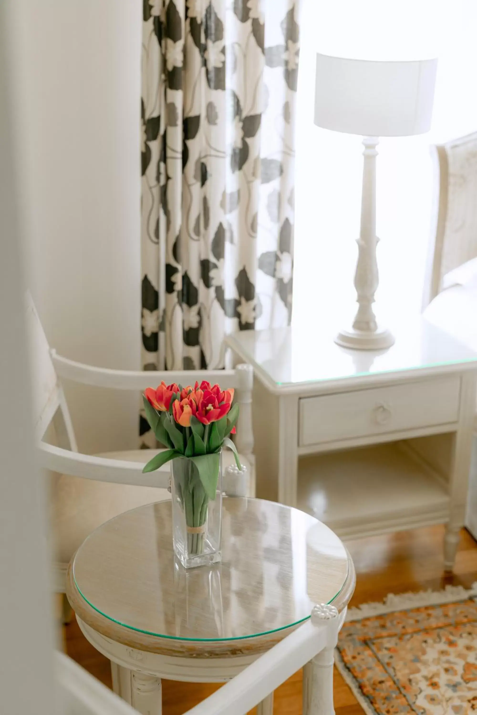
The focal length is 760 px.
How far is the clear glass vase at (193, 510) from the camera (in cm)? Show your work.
Edges: (188, 458), (191, 568)
Physical span ≈ 19.4 cm
Apparent span = sqrt((191 - 188)^2 + (568 - 458)^2) = 110 px
Distance = focal length * physical span / apparent span = 760 * 19.4 / 110 = 134.0 cm
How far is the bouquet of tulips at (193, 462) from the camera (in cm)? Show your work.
Edges: (187, 385), (197, 565)
Physical span ≈ 30.3 cm
Apparent span = sqrt((197 - 187)^2 + (565 - 385)^2) = 180 px
Distance = focal length * physical span / apparent span = 760 * 30.3 / 180 = 127.9 cm
